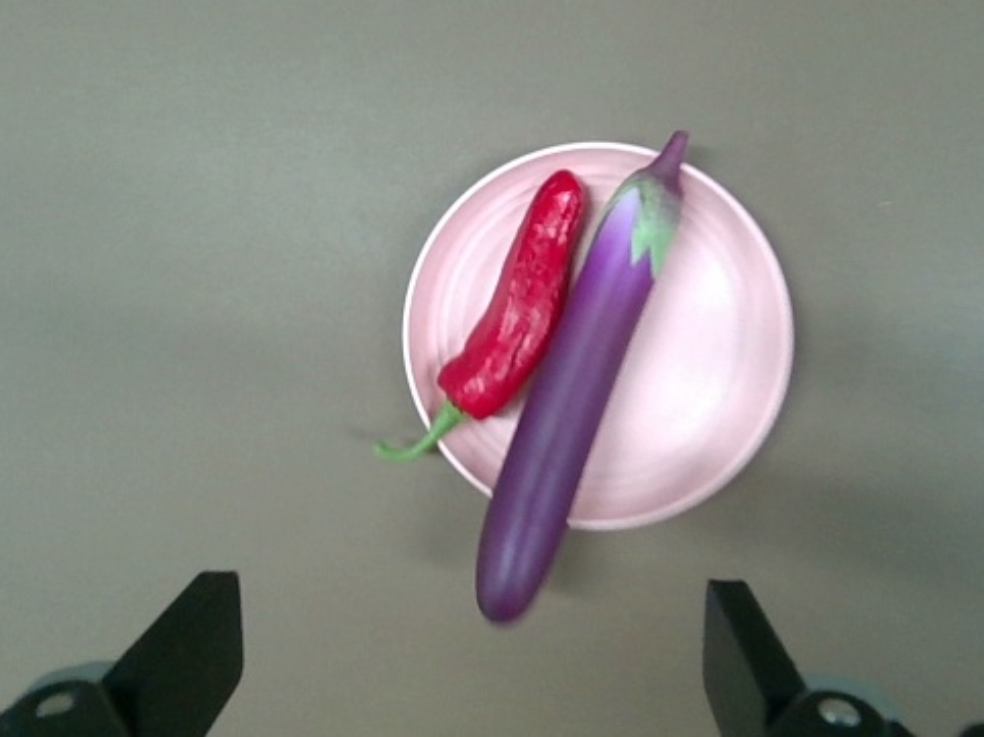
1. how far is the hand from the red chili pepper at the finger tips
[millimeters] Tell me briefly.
roughly 237 mm
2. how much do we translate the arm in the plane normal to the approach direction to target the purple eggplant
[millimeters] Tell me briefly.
Just 34 mm right and 18 mm up.
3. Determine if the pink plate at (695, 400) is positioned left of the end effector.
nope
